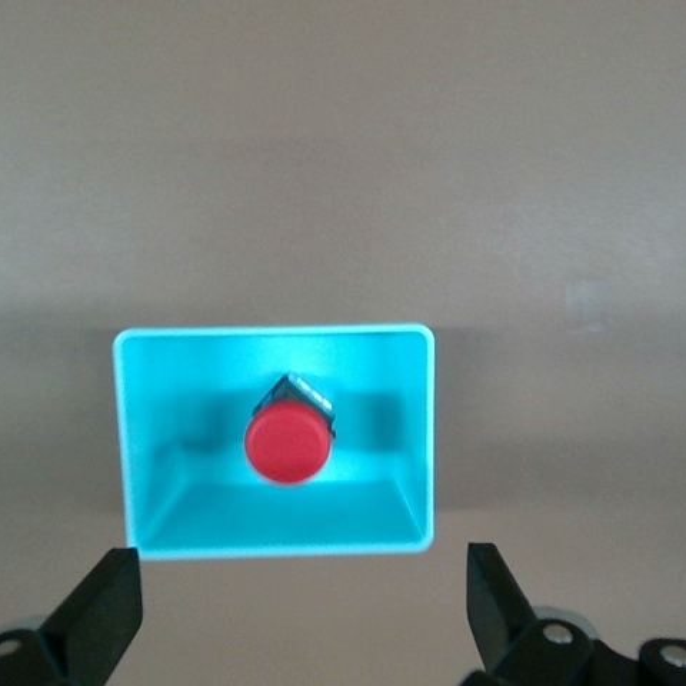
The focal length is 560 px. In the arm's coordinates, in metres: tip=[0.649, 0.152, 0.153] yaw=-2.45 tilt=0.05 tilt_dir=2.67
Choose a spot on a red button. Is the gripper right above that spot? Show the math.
Red button: at (287, 436)
Where the gripper would land: (315, 464)
Gap right in the picture ≈ -0.011 m
Gap up in the picture ≈ 0.013 m
Picture right, in the arm's axes = (cos(yaw), sin(yaw)) = (cos(-2.45), sin(-2.45)) = (-0.770, -0.638)
Picture up, in the arm's axes = (-sin(yaw), cos(yaw)) = (0.638, -0.770)
Move = gap right · picture right + gap up · picture up = -0.011 · (-0.770, -0.638) + 0.013 · (0.638, -0.770) = (0.017, -0.003) m
New position = tip + move = (0.649, 0.152) + (0.017, -0.003) = (0.666, 0.149) m
Length of the move = √(0.017² + (-0.003)²) = 0.017 m
Lined up (within 0.02 m)? 0.017 < 0.02, so yes
